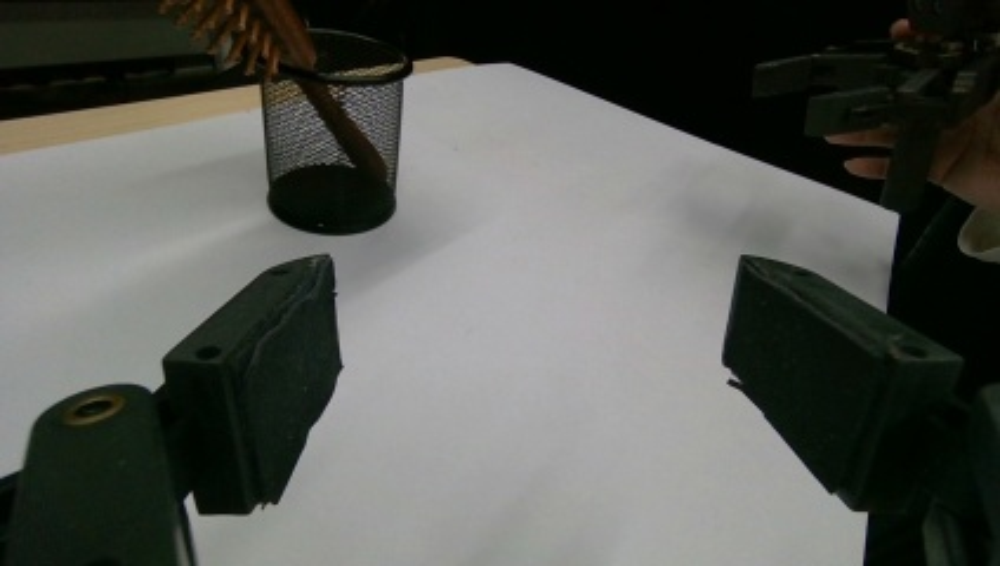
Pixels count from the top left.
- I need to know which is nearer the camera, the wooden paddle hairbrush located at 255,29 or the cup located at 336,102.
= wooden paddle hairbrush
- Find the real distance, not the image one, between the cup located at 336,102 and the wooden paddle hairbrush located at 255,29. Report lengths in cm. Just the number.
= 5.3
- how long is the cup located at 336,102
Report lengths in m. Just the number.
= 0.128
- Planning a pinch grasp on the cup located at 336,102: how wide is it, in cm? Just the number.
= 7.4
